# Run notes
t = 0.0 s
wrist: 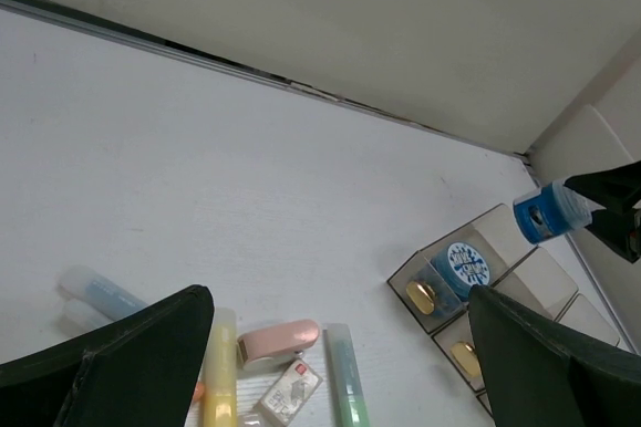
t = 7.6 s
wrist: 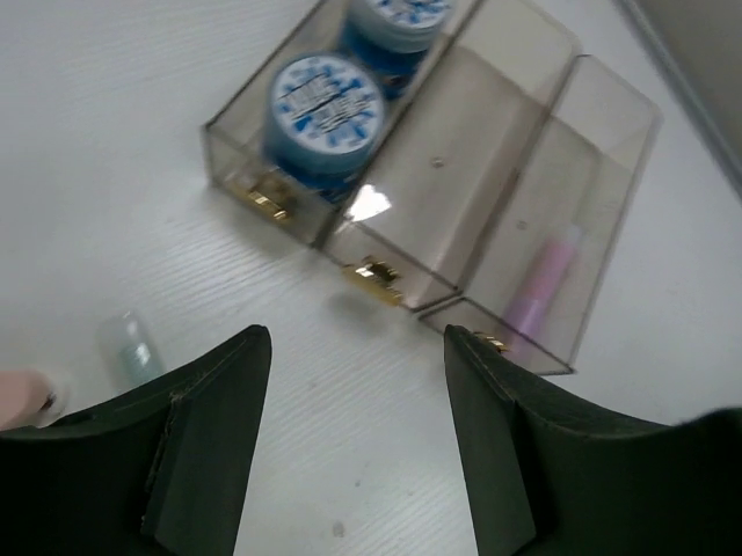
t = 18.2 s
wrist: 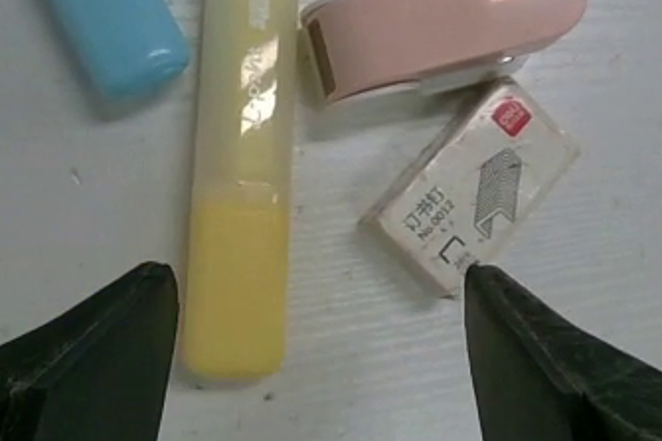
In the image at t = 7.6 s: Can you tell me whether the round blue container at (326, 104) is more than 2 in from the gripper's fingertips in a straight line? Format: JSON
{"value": true}

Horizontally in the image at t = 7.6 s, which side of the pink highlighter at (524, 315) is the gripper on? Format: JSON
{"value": "left"}

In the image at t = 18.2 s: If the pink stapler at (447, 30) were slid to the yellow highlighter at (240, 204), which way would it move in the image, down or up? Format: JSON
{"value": "down"}

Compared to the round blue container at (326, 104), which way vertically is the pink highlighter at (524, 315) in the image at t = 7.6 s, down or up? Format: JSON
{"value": "down"}

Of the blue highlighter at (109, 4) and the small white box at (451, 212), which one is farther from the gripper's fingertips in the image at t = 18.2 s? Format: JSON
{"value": "blue highlighter"}

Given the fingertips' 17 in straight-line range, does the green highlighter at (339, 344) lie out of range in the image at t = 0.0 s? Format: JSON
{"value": false}

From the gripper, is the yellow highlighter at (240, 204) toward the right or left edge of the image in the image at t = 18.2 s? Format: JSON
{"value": "left"}

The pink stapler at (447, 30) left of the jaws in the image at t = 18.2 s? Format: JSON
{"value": false}

